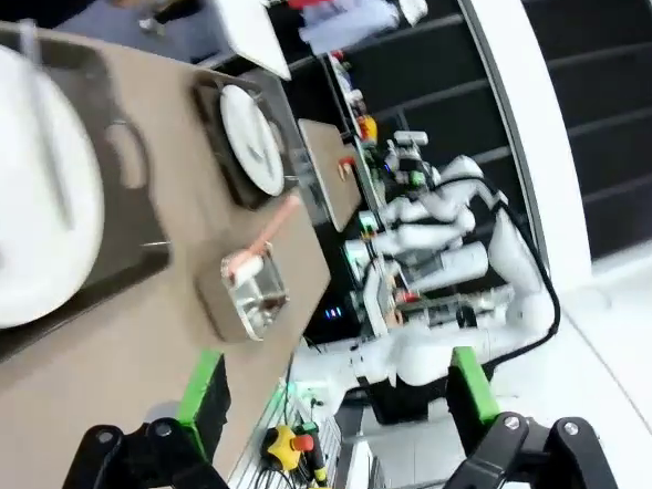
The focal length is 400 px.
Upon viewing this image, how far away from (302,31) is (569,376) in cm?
335.4

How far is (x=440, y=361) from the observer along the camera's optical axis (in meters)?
0.949

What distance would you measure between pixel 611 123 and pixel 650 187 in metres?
0.892

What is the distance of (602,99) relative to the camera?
3411 mm

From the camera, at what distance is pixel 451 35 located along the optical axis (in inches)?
159.21

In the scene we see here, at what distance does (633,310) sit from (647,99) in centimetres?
238.4

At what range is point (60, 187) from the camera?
12.62 inches

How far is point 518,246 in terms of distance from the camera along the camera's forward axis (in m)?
0.934

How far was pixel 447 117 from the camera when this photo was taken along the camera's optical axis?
4356mm

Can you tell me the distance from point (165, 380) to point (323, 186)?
172.8 cm

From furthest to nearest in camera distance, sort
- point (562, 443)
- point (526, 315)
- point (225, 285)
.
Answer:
1. point (526, 315)
2. point (225, 285)
3. point (562, 443)

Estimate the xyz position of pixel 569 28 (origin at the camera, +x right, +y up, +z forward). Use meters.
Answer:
(2.594, 2.325, 3.303)

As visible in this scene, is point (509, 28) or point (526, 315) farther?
point (509, 28)

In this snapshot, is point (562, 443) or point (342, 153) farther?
point (342, 153)

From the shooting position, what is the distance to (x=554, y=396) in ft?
8.261

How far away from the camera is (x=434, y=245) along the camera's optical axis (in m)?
2.073

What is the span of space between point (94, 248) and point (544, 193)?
434.9 centimetres

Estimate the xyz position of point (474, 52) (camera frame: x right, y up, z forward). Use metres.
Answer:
(1.686, 2.199, 4.027)

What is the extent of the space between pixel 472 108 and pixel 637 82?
2044mm

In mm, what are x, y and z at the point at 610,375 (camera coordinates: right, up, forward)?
(2139, -988, 2381)

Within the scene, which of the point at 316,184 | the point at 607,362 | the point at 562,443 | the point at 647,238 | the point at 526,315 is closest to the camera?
the point at 562,443

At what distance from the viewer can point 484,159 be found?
14.345ft
